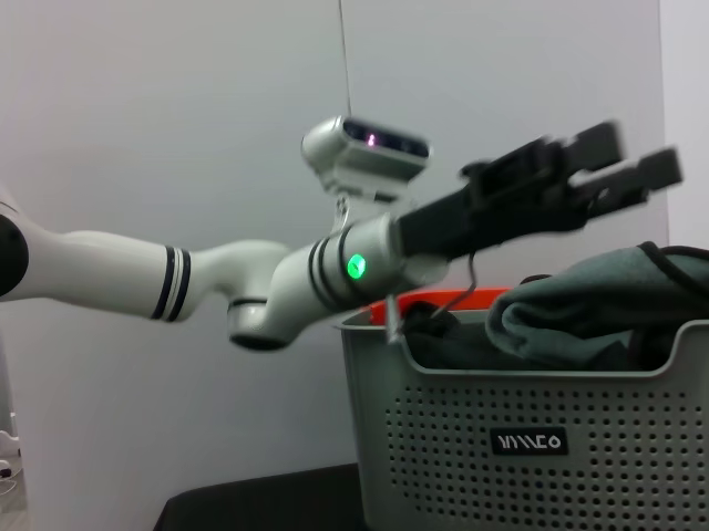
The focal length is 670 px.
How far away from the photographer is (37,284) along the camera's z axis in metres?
0.450

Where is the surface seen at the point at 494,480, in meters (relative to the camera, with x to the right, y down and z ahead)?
(0.106, 0.169, 0.538)

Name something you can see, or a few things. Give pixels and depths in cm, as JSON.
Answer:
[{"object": "grey-green towel", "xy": [598, 309], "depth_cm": 52.6}, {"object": "light-grey perforated storage box", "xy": [464, 441], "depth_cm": 54.4}]

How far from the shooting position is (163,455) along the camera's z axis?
0.769 metres

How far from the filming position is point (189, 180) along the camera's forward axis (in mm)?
760

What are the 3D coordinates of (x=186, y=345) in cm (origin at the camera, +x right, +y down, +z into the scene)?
(-20.0, 8.9, 76.8)

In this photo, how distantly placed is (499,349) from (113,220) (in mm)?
449

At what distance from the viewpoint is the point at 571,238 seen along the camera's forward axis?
2.709 ft

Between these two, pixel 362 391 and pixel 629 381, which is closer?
pixel 629 381

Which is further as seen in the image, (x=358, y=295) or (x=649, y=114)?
(x=649, y=114)

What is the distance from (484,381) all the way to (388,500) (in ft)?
0.486

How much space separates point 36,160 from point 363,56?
0.381 m

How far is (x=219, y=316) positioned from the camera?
772 mm

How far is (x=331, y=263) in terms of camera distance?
460 mm

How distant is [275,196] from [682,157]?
1.624ft

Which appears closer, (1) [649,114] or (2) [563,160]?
(2) [563,160]

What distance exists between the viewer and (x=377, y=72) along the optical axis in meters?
0.783

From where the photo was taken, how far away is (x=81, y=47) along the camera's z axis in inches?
29.00
